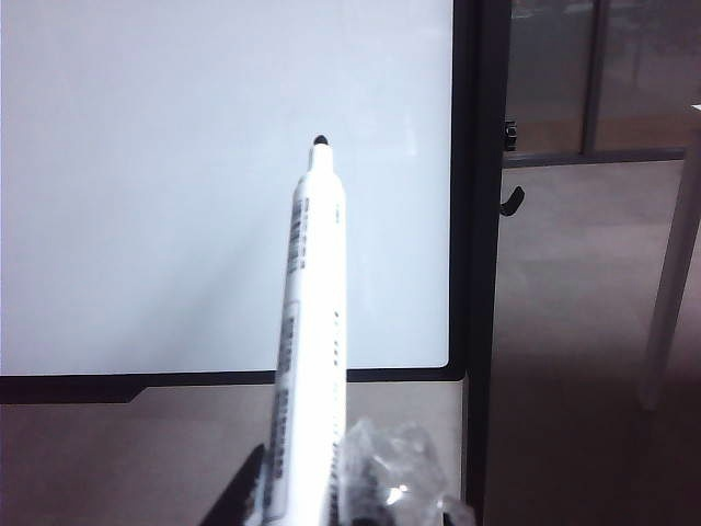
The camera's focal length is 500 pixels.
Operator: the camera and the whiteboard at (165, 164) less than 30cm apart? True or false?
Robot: False.
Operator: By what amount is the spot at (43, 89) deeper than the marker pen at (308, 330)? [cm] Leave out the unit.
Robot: 27.7
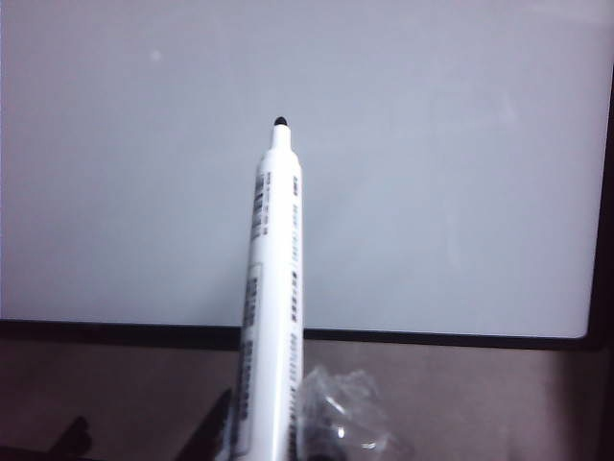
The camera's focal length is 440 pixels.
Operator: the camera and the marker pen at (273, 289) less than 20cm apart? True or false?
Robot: True.
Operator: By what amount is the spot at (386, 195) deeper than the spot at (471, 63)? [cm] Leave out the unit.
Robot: 7.2
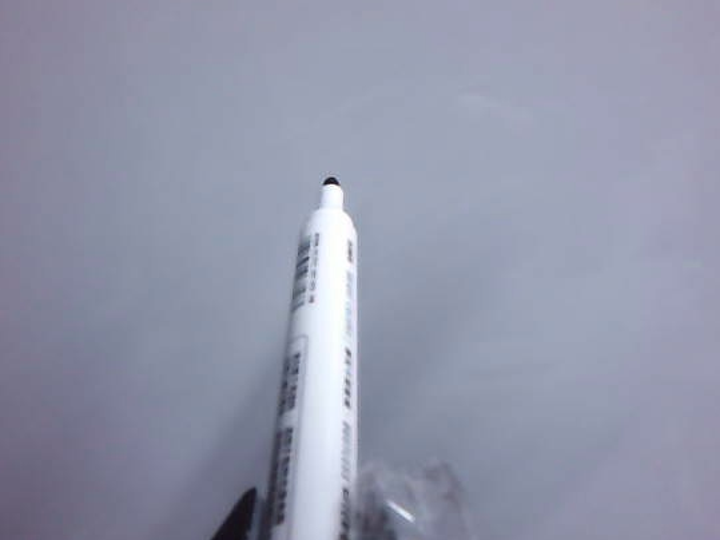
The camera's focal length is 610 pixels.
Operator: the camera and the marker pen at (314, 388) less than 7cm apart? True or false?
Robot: False.
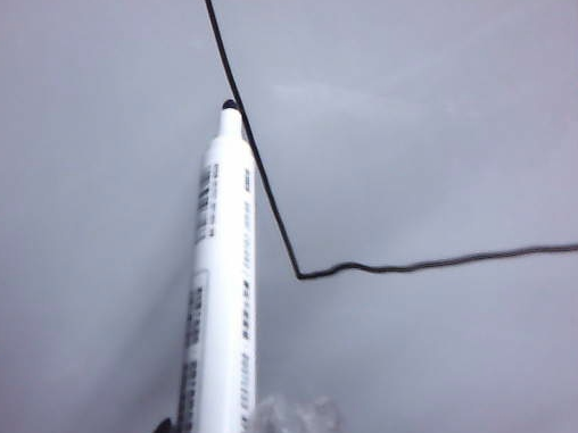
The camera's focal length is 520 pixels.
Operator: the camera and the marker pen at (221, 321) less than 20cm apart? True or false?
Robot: True.
